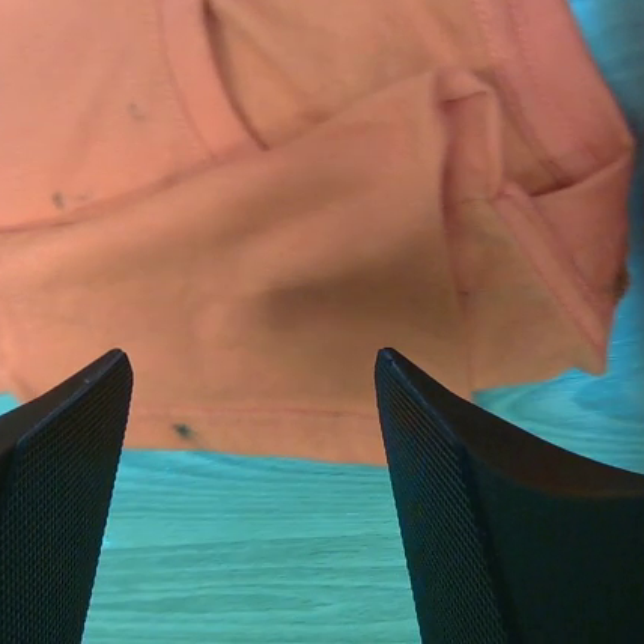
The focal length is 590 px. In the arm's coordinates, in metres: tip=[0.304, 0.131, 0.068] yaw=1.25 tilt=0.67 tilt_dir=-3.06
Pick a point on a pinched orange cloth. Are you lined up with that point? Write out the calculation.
Pinched orange cloth: pixel (247, 155)
Spot straight below the gripper: (302, 305)
Gap right in the image: about -0.017 m
Gap up in the image: about 0.049 m
Image right, in the arm's axes = (cos(yaw), sin(yaw)) = (cos(1.25), sin(1.25)) = (0.315, 0.949)
Image up, in the arm's axes = (-sin(yaw), cos(yaw)) = (-0.949, 0.315)
Move = gap right * image right + gap up * image up = -0.017 * (0.315, 0.949) + 0.049 * (-0.949, 0.315) = (-0.052, -0.001) m
New position = tip + move = (0.304, 0.131) + (-0.052, -0.001) = (0.252, 0.130) m
Distance to move = sqrt((-0.052)^2 + (-0.001)^2) = 0.052 m
Lined up (within 0.02 m)? 0.052 >= 0.02, so no
